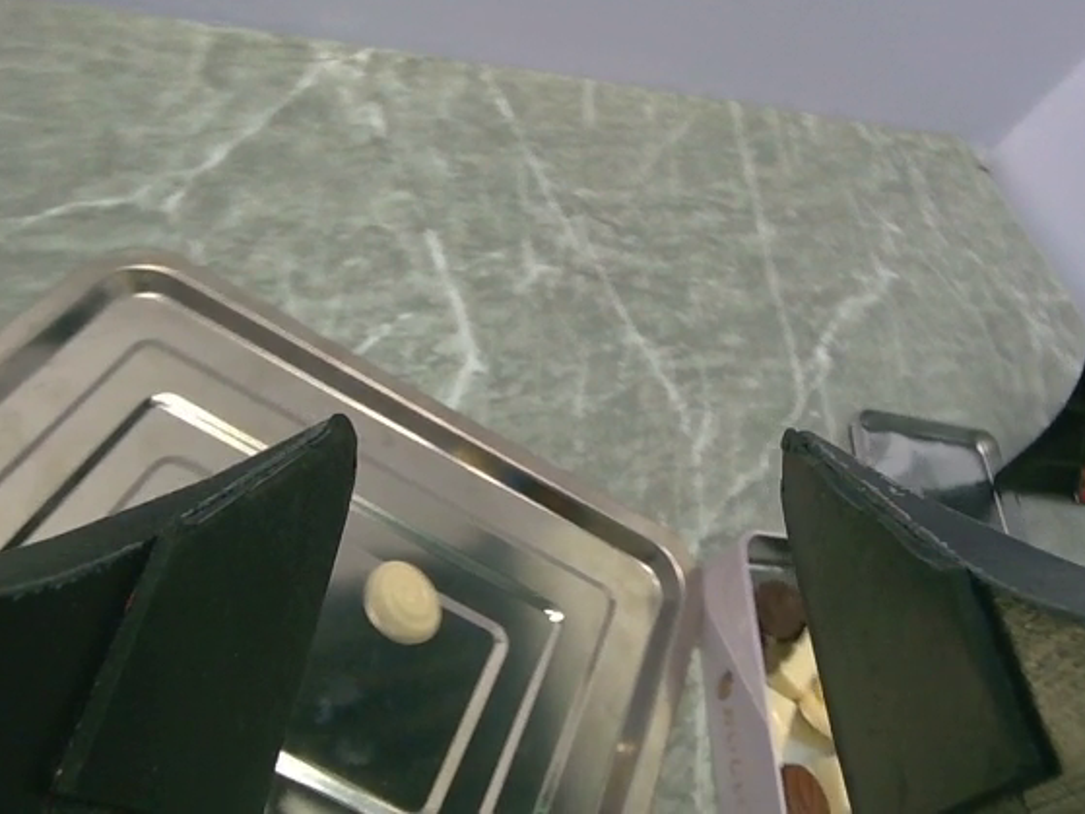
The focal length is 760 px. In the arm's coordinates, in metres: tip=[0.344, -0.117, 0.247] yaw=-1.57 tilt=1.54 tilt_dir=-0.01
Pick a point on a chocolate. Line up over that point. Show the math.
Chocolate: at (781, 609)
Going straight down, the gripper lands at: (369, 702)
Gap right in the picture ≈ 0.200 m
Gap up in the picture ≈ 0.062 m
Picture right, in the arm's axes = (cos(yaw), sin(yaw)) = (cos(-1.57), sin(-1.57)) = (0.001, -1.000)
Picture up, in the arm's axes = (-sin(yaw), cos(yaw)) = (1.000, 0.001)
Move = gap right × picture right + gap up × picture up = 0.200 × (0.001, -1.000) + 0.062 × (1.000, 0.001) = (0.062, -0.200) m
Goal = tip + move = (0.344, -0.117) + (0.062, -0.200) = (0.406, -0.317) m
Length of the move = √(0.062² + (-0.200)²) = 0.209 m
Already lined up (within 0.02 m)? 0.209 ≥ 0.02, so no
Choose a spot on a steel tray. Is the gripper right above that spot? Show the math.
Steel tray: at (146, 375)
Going straight down, the gripper lands at: (369, 702)
Gap right in the picture ≈ -0.129 m
Gap up in the picture ≈ 0.128 m
Picture right, in the arm's axes = (cos(yaw), sin(yaw)) = (cos(-1.57), sin(-1.57)) = (0.001, -1.000)
Picture up, in the arm's axes = (-sin(yaw), cos(yaw)) = (1.000, 0.001)
Move = gap right × picture right + gap up × picture up = -0.129 × (0.001, -1.000) + 0.128 × (1.000, 0.001) = (0.128, 0.129) m
Goal = tip + move = (0.344, -0.117) + (0.128, 0.129) = (0.472, 0.012) m
Length of the move = √(0.128² + 0.129²) = 0.182 m
Lined up (within 0.02 m)? 0.182 ≥ 0.02, so no
